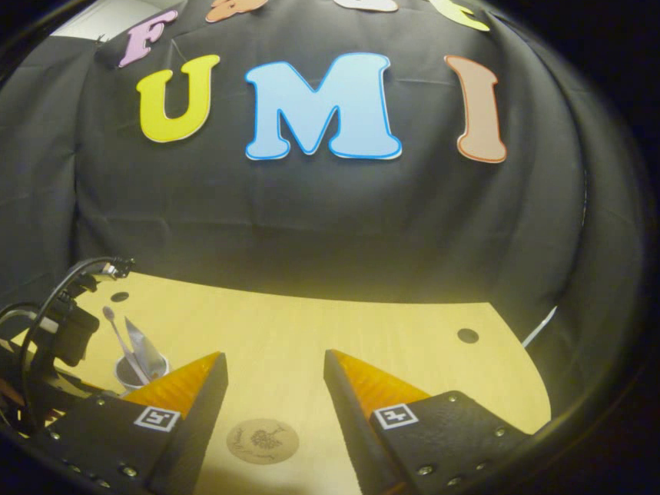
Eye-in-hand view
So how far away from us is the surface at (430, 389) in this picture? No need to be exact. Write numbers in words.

three hundred thirty-five millimetres

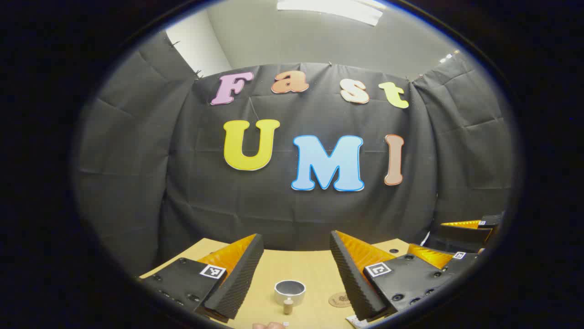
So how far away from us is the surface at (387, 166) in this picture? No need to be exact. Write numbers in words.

five hundred ninety-three millimetres

